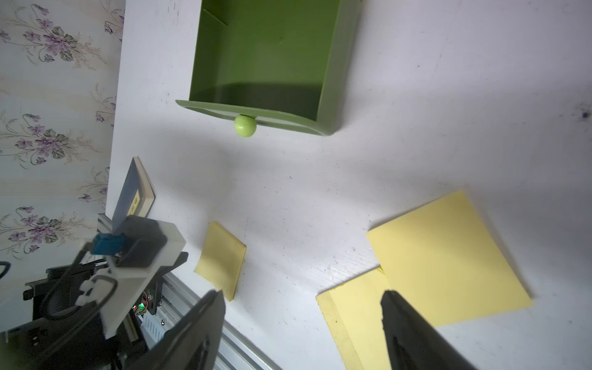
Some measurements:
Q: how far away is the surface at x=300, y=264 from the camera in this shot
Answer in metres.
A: 0.227m
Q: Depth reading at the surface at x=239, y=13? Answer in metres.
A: 0.274m
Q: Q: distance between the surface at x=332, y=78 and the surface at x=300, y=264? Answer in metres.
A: 0.174m
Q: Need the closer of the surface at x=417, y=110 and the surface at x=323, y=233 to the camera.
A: the surface at x=417, y=110
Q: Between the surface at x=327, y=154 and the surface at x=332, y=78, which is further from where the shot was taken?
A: the surface at x=327, y=154
